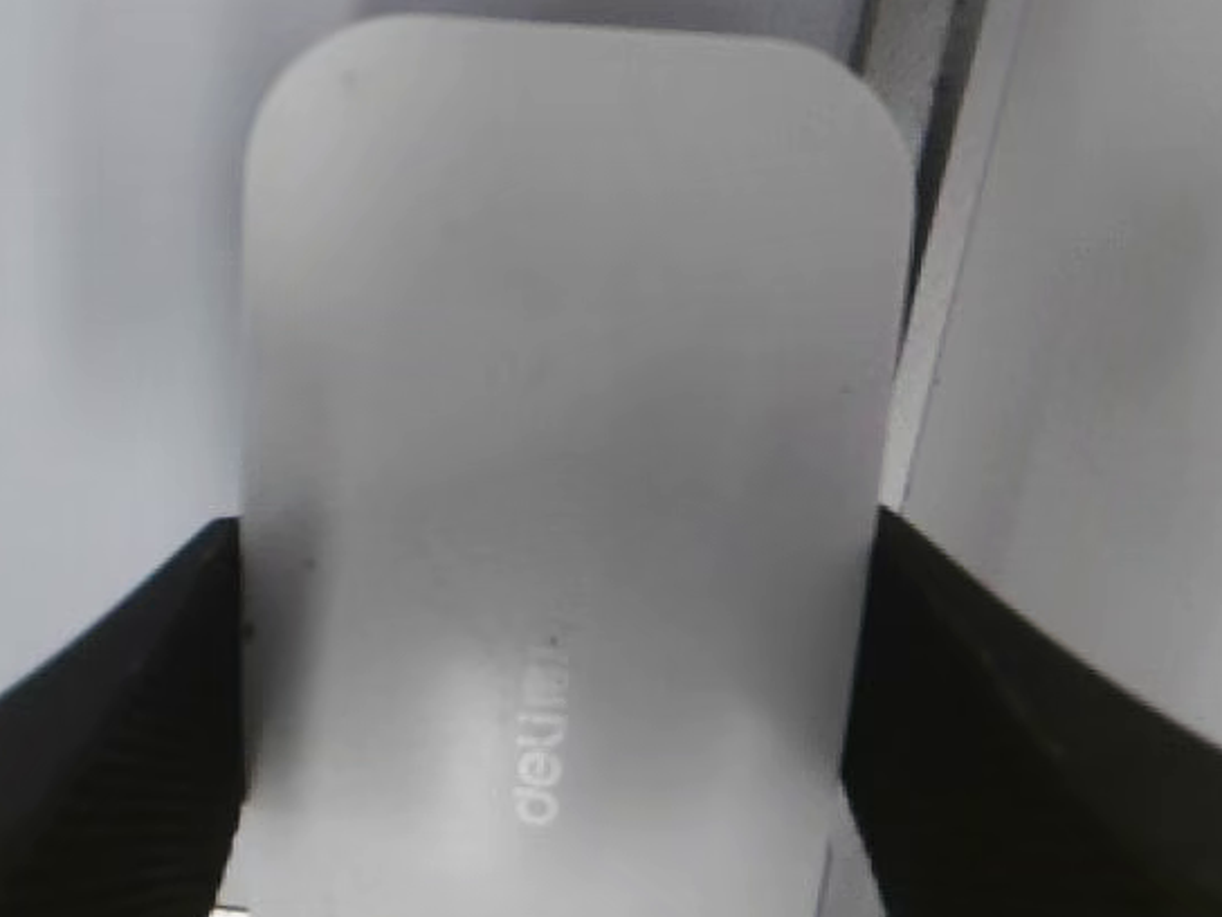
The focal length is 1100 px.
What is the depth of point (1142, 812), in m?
0.067
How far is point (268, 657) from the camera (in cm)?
10.6
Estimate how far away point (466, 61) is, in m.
0.095
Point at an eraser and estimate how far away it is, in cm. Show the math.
Position in the image: (562, 464)
Edges: (246, 473), (877, 477)
Apparent size = √((877 - 246)² + (477 - 473)²) = 631 px
True size ≈ 5.8 cm
Distance from the camera = focal length · true size / apparent size = 1100 · 5.8 / 631 = 10.1 cm
